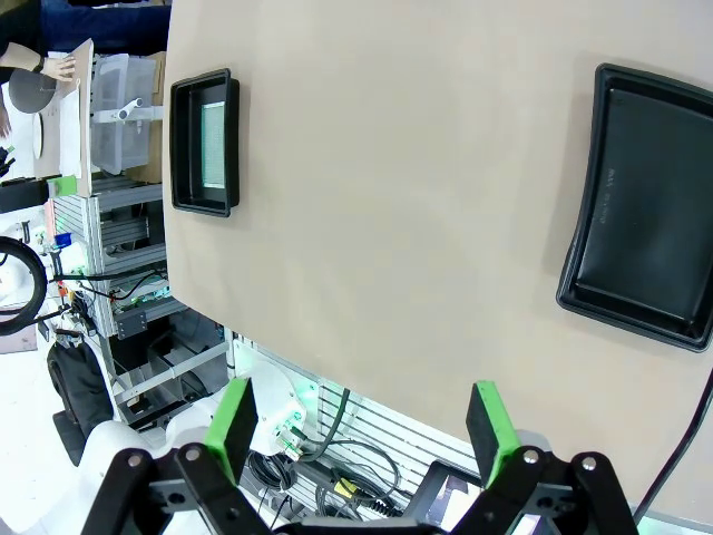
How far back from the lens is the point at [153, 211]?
Its depth is about 73.9 inches.
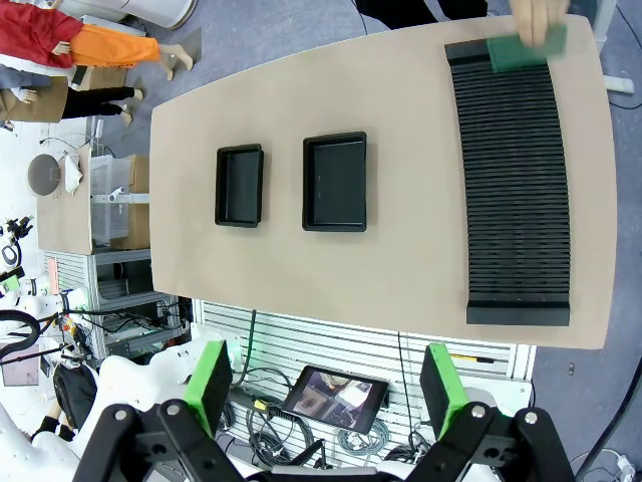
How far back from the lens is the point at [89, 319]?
Its depth is about 65.7 inches.
